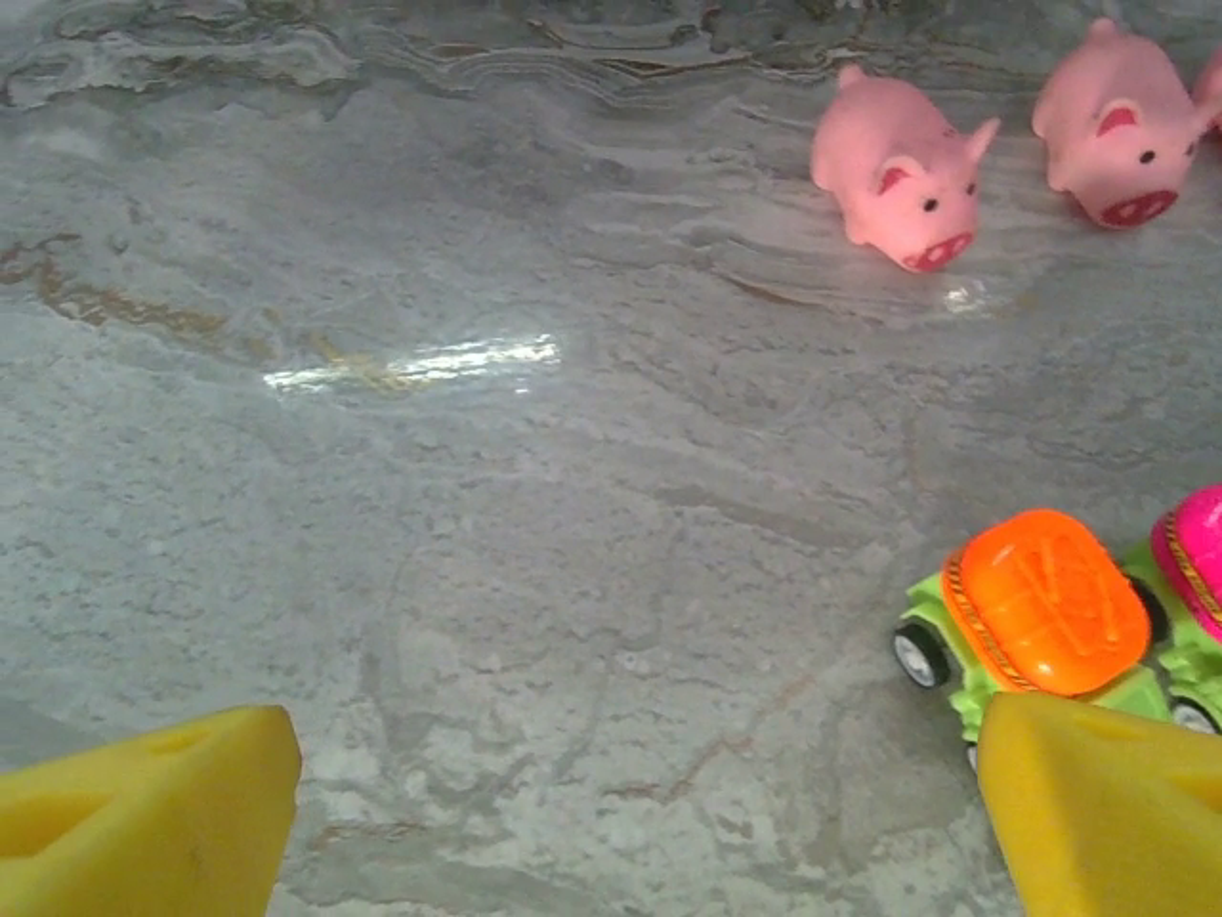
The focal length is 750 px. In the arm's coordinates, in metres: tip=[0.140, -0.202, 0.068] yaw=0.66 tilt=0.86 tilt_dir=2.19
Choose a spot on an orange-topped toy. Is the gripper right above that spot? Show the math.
Orange-topped toy: at (1033, 610)
Spot straight below the gripper: (616, 757)
Gap right in the picture ≈ 0.066 m
Gap up in the picture ≈ 0.021 m
Picture right, in the arm's axes = (cos(yaw), sin(yaw)) = (cos(0.66), sin(0.66)) = (0.790, 0.613)
Picture up, in the arm's axes = (-sin(yaw), cos(yaw)) = (-0.613, 0.790)
Move = gap right × picture right + gap up × picture up = 0.066 × (0.790, 0.613) + 0.021 × (-0.613, 0.790) = (0.039, 0.057) m
Target = tip + move = (0.140, -0.202) + (0.039, 0.057) = (0.179, -0.145) m
Length of the move = √(0.039² + 0.057²) = 0.069 m
Lined up (within 0.02 m)? 0.069 ≥ 0.02, so no
